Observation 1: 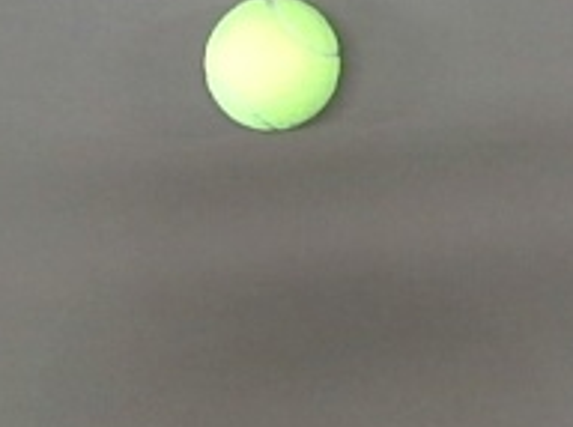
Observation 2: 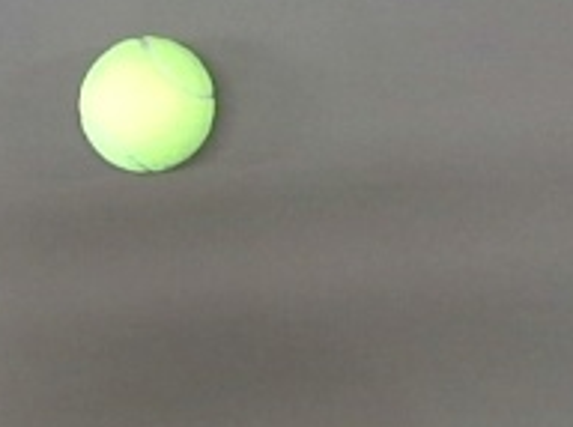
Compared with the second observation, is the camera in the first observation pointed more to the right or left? left
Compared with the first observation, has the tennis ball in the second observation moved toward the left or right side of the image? left
